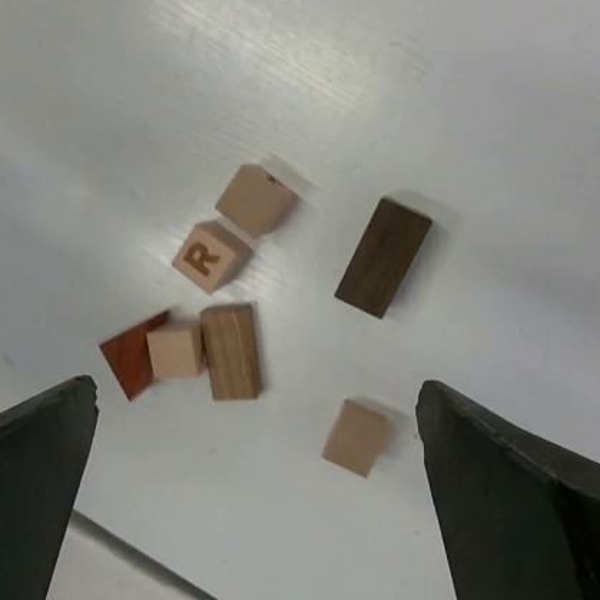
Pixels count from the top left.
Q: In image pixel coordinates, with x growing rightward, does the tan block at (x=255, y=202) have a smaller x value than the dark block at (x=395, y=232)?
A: yes
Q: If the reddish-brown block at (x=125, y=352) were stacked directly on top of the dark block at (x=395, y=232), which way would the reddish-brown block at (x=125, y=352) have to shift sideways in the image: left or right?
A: right
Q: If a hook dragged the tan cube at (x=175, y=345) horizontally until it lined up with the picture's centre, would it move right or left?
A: right
